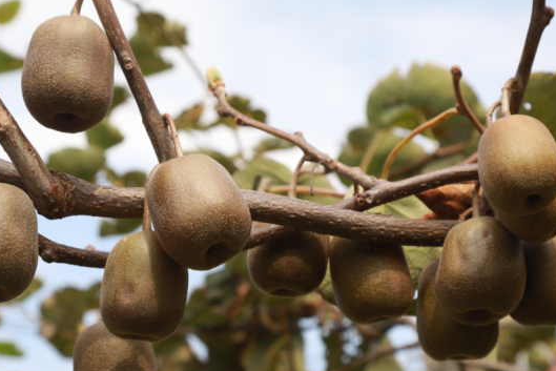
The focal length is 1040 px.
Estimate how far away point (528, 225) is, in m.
0.506
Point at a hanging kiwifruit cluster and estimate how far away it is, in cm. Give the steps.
Pixel: (507, 248)
Edges: (465, 357), (549, 130)
Size in the image = √((549 − 465)² + (357 − 130)²) = 242 px
Physical size ≈ 11.9 cm
Depth = focal length × physical size ÷ size in the image = 1040 × 11.9 ÷ 242 = 51.1 cm
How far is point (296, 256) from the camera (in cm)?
54.3
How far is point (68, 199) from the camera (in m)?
0.496
